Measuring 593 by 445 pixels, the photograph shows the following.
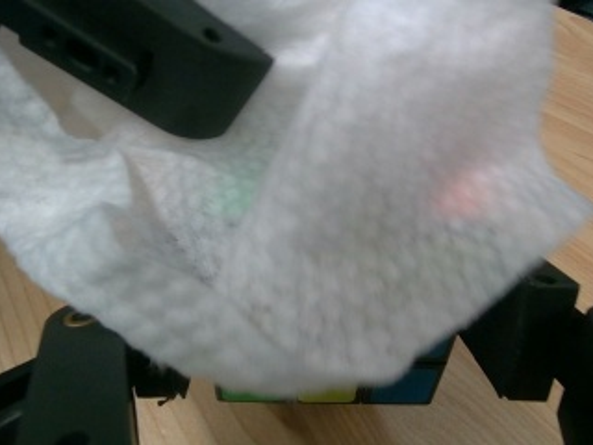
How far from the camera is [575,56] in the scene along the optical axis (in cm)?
27.4

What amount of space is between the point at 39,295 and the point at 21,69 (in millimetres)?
118

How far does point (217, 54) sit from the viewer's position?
0.202 ft

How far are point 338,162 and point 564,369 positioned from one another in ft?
0.169

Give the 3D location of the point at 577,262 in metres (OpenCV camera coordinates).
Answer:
(0.120, 0.017, 0.174)

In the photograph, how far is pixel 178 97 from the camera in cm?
6.6

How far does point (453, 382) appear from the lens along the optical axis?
141 millimetres

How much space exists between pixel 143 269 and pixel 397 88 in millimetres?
48

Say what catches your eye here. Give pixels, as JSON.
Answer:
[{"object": "wipe", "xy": [265, 203]}]

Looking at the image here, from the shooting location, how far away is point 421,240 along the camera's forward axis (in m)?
0.066

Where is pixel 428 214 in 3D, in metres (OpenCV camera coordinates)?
(0.021, -0.001, 0.065)

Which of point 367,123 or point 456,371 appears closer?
point 367,123

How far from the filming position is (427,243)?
0.066 meters

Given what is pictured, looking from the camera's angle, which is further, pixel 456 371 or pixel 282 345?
pixel 456 371

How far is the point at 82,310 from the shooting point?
0.063 m

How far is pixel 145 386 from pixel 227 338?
20mm

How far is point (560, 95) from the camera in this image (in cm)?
24.6
